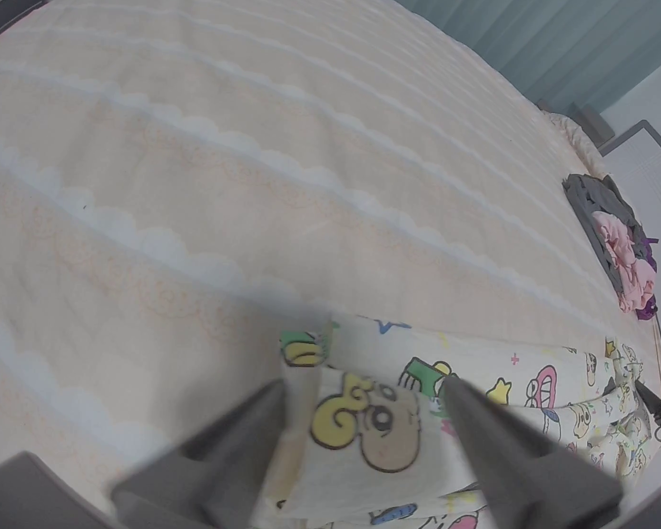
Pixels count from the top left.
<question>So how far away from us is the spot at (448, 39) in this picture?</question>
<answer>approx. 23.8 inches</answer>
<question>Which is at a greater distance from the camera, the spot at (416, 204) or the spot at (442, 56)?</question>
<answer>the spot at (442, 56)</answer>
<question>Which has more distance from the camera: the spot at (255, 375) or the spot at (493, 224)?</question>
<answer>the spot at (493, 224)</answer>
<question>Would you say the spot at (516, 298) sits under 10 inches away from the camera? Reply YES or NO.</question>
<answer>YES</answer>
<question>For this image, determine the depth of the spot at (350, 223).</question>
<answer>approx. 5.6 inches</answer>
